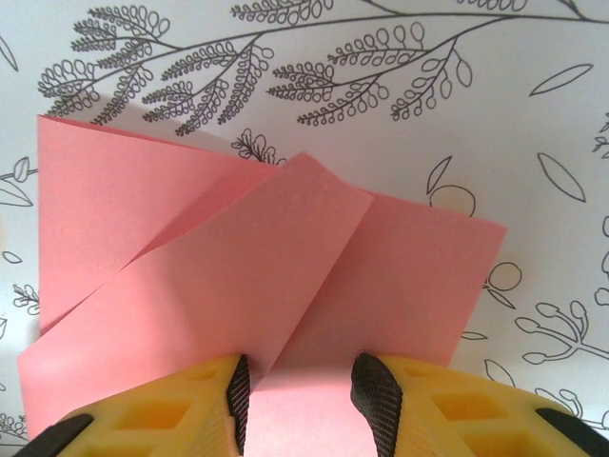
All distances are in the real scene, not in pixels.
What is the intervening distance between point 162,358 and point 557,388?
0.315 feet

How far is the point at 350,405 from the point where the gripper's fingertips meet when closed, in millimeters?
13

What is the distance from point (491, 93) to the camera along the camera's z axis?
0.230 feet

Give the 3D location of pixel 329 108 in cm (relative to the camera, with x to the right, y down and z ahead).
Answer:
(0.4, -2.4, 7.3)

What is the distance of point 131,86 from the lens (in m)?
0.075

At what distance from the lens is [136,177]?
79mm

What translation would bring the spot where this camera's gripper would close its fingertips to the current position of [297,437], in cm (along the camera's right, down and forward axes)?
(-0.4, 2.0, 0.5)

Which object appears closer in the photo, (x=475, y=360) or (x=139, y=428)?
(x=139, y=428)

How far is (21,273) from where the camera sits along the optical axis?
0.297ft

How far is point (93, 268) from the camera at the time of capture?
86 millimetres

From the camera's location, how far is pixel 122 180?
0.079 meters

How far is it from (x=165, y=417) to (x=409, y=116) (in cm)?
7.5

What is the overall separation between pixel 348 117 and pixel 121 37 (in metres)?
0.048

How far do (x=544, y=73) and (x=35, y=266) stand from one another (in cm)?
11.9

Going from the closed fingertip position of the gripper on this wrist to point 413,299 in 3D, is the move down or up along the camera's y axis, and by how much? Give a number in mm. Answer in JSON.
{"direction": "up", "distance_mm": 20}

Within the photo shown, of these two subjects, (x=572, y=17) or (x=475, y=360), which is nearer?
(x=572, y=17)

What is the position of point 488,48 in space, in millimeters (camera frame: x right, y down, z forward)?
(33, -33, 68)

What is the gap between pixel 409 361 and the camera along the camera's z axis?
0.083 metres

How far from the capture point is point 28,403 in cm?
10.1

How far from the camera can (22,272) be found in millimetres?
90

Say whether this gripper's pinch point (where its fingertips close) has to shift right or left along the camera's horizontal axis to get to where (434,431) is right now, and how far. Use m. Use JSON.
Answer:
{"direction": "right", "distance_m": 0.018}

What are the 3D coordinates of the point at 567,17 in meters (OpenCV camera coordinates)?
(0.046, -0.037, 0.065)

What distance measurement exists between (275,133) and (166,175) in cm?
2.5
